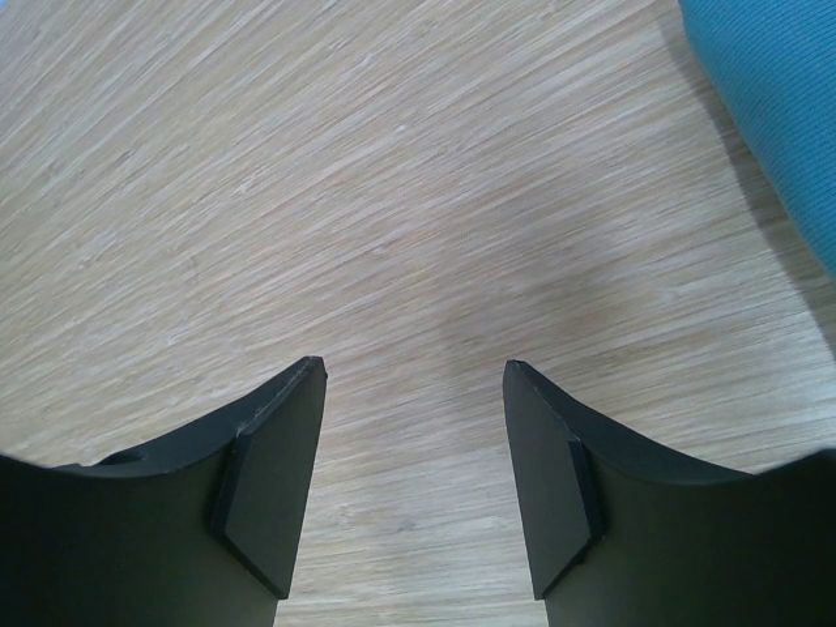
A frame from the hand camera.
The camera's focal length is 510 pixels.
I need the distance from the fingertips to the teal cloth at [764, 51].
Measured at the fingertips, my distance to the teal cloth at [764, 51] is 13.6 cm.
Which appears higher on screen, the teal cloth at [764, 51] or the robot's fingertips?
The teal cloth at [764, 51] is higher in the image.
